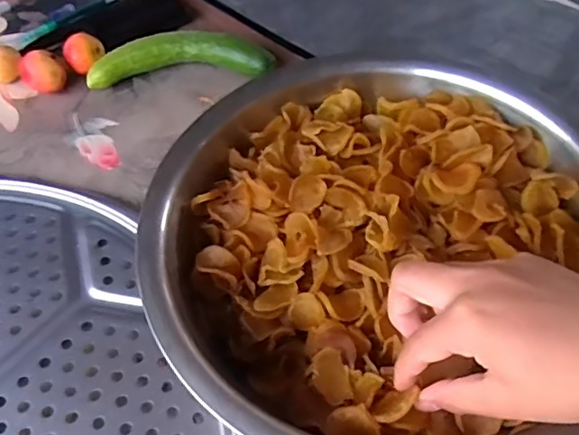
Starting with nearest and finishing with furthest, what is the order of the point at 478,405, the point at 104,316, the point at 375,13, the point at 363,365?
the point at 478,405
the point at 363,365
the point at 104,316
the point at 375,13

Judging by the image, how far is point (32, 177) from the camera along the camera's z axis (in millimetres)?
492

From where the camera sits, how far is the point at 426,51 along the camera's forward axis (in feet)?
6.592

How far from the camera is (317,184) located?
0.375 metres

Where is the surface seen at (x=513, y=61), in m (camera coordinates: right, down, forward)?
(0.810, -0.562, 1.987)

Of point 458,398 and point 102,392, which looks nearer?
point 458,398

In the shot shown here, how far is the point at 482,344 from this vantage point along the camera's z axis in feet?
0.800

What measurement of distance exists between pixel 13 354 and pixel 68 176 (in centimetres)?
16.8

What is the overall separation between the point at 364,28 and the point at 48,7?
1.468 meters

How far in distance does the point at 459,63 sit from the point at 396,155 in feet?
5.880

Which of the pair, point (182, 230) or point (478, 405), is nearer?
point (478, 405)

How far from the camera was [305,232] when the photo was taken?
36.0cm

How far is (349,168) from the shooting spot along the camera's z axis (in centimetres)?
39.2

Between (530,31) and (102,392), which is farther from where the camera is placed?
(530,31)

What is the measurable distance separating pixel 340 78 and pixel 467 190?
0.469 ft

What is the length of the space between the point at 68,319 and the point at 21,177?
0.164 metres

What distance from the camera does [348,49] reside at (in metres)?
1.944

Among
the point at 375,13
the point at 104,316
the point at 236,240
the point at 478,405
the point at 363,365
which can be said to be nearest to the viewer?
the point at 478,405

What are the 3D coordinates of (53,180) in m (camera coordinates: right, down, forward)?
(-0.210, -0.033, 0.489)

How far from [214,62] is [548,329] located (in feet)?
1.394

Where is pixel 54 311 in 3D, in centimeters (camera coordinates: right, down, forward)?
(-17.4, 7.0, 40.8)

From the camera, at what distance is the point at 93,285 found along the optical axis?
41.9 centimetres

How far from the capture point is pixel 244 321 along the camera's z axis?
13.27 inches
